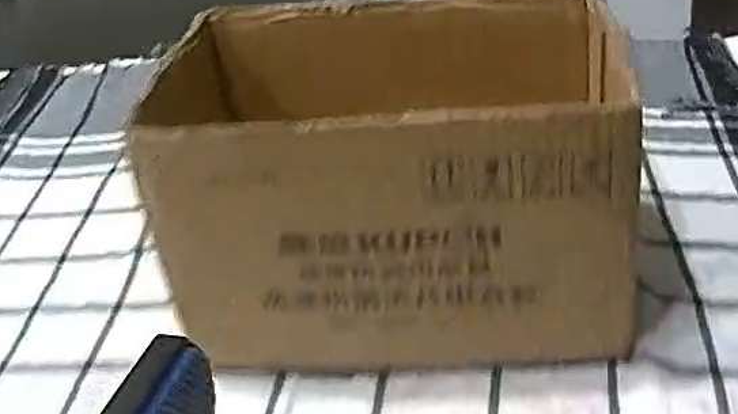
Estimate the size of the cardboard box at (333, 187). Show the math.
Physical size ≈ 22.8 cm
Edges: (143, 197), (639, 171)
Apparent size = √((639 - 143)² + (197 - 171)²) = 497 px
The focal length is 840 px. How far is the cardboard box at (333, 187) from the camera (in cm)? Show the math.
Distance = focal length × physical size / apparent size = 840 × 22.8 / 497 = 38.5 cm
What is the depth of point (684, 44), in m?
0.742
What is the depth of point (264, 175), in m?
0.362
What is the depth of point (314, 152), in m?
0.356
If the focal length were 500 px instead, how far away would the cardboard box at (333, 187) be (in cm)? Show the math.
Distance = focal length × physical size / apparent size = 500 × 22.8 / 497 = 22.9 cm
